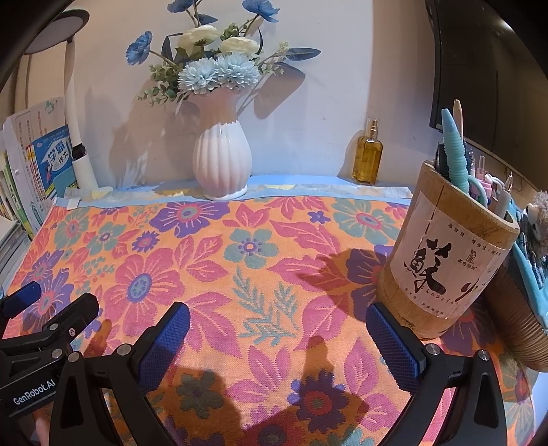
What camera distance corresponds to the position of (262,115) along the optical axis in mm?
339

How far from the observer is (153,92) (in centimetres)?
22.2

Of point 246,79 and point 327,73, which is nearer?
point 246,79

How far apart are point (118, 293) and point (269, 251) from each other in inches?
6.67

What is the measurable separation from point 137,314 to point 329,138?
16.40 inches

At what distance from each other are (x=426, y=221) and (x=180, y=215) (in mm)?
286

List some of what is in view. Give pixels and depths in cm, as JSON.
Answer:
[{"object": "towel", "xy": [239, 261], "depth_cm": 21.1}, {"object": "bamboo pen holder", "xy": [445, 254], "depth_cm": 9.9}]

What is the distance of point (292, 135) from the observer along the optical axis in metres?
0.367

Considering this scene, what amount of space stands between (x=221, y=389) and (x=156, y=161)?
439 millimetres

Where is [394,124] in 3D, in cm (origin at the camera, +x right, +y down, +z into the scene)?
(24.6, -24.7, 34.1)

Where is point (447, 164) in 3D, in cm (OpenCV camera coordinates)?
(10.2, -4.7, 8.9)

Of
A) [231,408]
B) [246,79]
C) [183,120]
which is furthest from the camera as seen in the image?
[183,120]

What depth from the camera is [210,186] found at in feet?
0.960

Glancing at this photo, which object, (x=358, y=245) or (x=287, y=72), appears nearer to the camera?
(x=358, y=245)

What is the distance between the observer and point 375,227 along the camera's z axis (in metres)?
0.260

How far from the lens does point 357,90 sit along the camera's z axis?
0.301 m

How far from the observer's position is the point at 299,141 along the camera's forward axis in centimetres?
37.5

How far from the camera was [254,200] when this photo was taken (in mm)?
300
